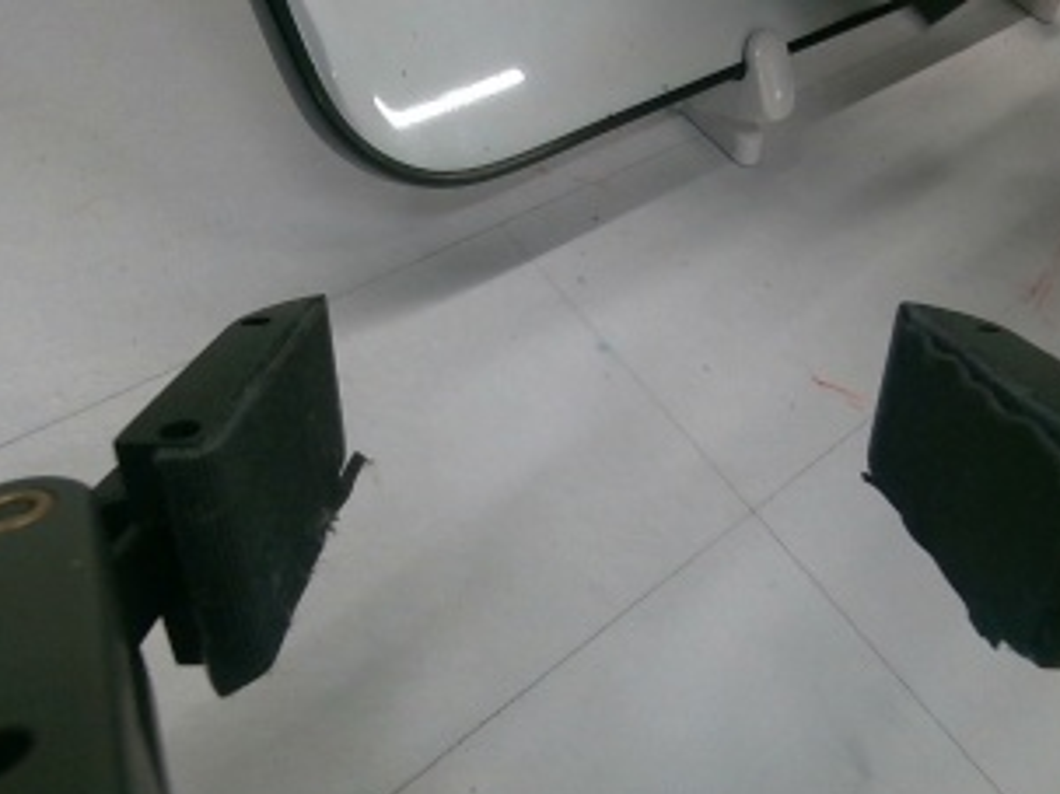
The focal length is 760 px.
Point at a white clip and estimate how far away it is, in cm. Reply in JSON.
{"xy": [729, 113], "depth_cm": 20.8}
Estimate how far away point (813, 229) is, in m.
0.212
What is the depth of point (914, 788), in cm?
14.1
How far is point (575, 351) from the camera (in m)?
0.177
